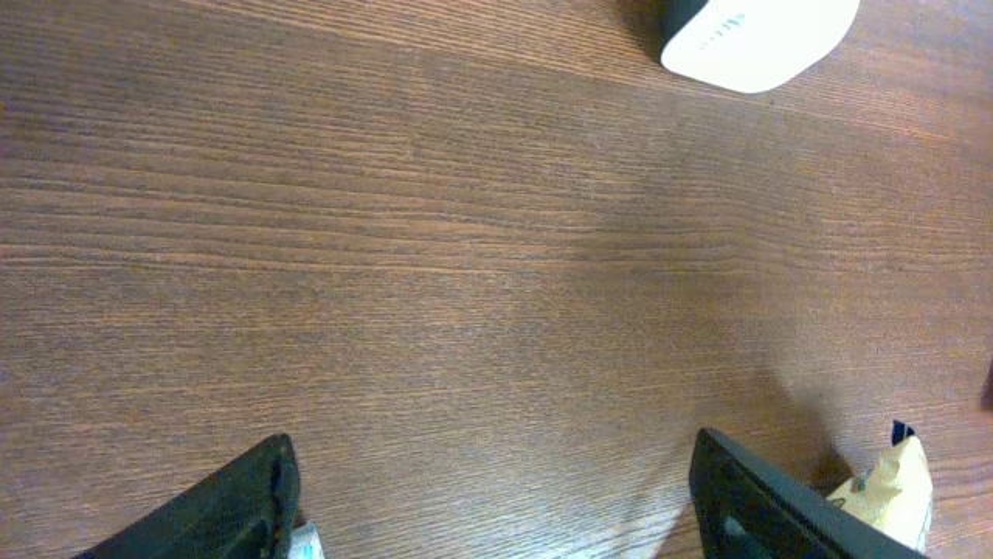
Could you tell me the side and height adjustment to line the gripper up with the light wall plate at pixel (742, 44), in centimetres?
Right: 13.1 centimeters, up: 6.8 centimeters
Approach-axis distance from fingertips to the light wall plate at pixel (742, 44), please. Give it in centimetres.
22.4 centimeters
